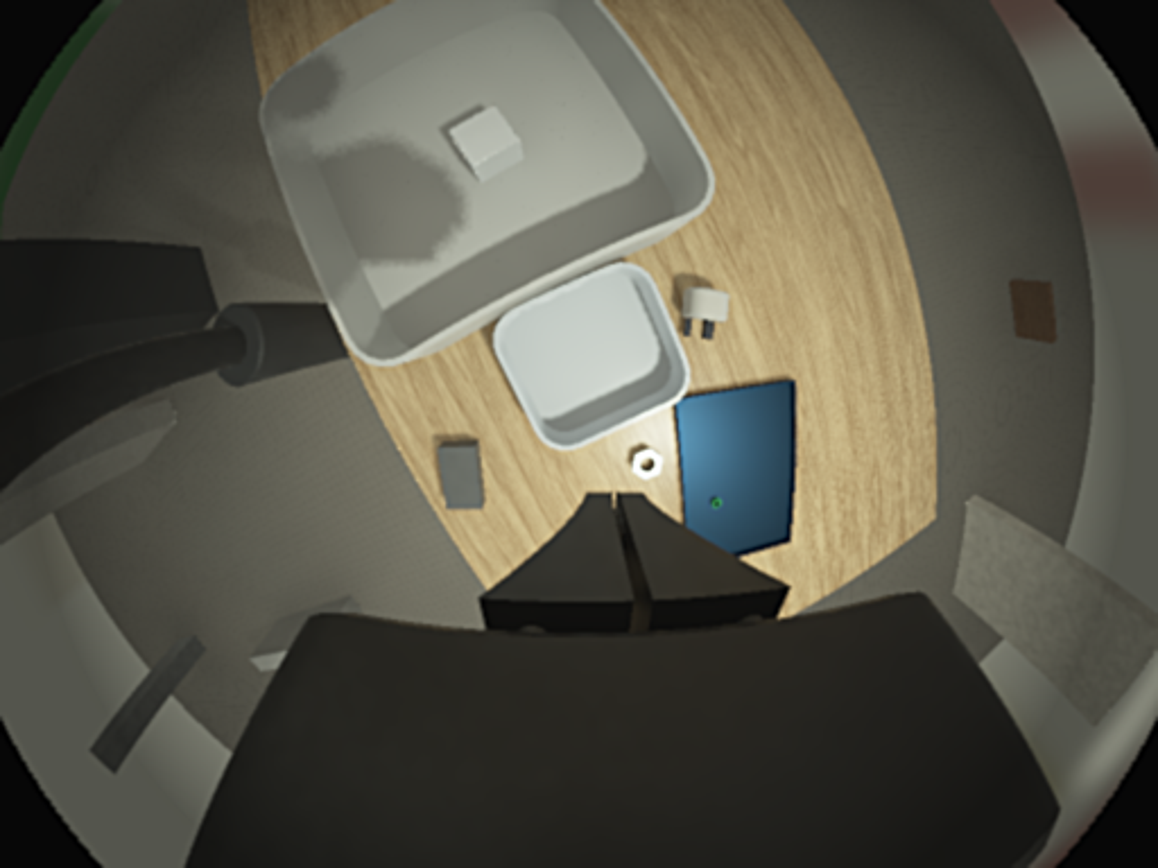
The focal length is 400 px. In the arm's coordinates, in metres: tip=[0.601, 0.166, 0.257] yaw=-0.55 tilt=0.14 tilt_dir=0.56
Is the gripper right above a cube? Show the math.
Cube: at (487, 143)
Going straight down, the gripper lands at: (573, 382)
Offset right in the image ≈ -0.070 m
Offset up in the image ≈ 0.202 m
Image right, in the arm's axes = (cos(yaw), sin(yaw)) = (cos(-0.55), sin(-0.55)) = (0.853, -0.523)
Image up, in the arm's axes = (-sin(yaw), cos(yaw)) = (0.523, 0.853)
Move = offset right × image right + offset up × image up = -0.070 × (0.853, -0.523) + 0.202 × (0.523, 0.853) = (0.046, 0.209) m
New position = tip + move = (0.601, 0.166) + (0.046, 0.209) = (0.647, 0.375) m
Distance to move = √(0.046² + 0.209²) = 0.214 m
Lined up (within 0.02 m)? 0.214 ≥ 0.02, so no
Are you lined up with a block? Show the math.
Block: at (462, 475)
Going straight down, the gripper lands at: (573, 382)
Offset right in the image ≈ -0.102 m
Offset up in the image ≈ -0.080 m
Image right, in the arm's axes = (cos(yaw), sin(yaw)) = (cos(-0.55), sin(-0.55)) = (0.853, -0.523)
Image up, in the arm's axes = (-sin(yaw), cos(yaw)) = (0.523, 0.853)
Move = offset right × image right + offset up × image up = -0.102 × (0.853, -0.523) + (-0.080) × (0.523, 0.853) = (-0.129, -0.015) m
New position = tip + move = (0.601, 0.166) + (-0.129, -0.015) = (0.472, 0.151) m
Distance to move = √((-0.129)² + (-0.015)²) = 0.130 m
Lined up (within 0.02 m)? 0.130 ≥ 0.02, so no
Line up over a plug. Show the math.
Plug: at (704, 308)
Going straight down, the gripper lands at: (573, 382)
Offset right in the image ≈ 0.106 m
Offset up in the image ≈ 0.067 m
Image right, in the arm's axes = (cos(yaw), sin(yaw)) = (cos(-0.55), sin(-0.55)) = (0.853, -0.523)
Image up, in the arm's axes = (-sin(yaw), cos(yaw)) = (0.523, 0.853)
Move = offset right × image right + offset up × image up = 0.106 × (0.853, -0.523) + 0.067 × (0.523, 0.853) = (0.125, 0.002) m
New position = tip + move = (0.601, 0.166) + (0.125, 0.002) = (0.726, 0.168) m
Distance to move = √(0.125² + 0.002²) = 0.125 m
Lined up before moving (within 0.02 m)? 0.125 ≥ 0.02, so no
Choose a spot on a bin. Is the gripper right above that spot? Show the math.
Bin: at (419, 197)
Going straight down, the gripper lands at: (573, 382)
Offset right in the image ≈ -0.139 m
Offset up in the image ≈ 0.174 m
Image right, in the arm's axes = (cos(yaw), sin(yaw)) = (cos(-0.55), sin(-0.55)) = (0.853, -0.523)
Image up, in the arm's axes = (-sin(yaw), cos(yaw)) = (0.523, 0.853)
Move = offset right × image right + offset up × image up = -0.139 × (0.853, -0.523) + 0.174 × (0.523, 0.853) = (-0.028, 0.221) m
New position = tip + move = (0.601, 0.166) + (-0.028, 0.221) = (0.573, 0.387) m
Distance to move = √((-0.028)² + 0.221²) = 0.223 m
Lined up (within 0.02 m)? 0.223 ≥ 0.02, so no
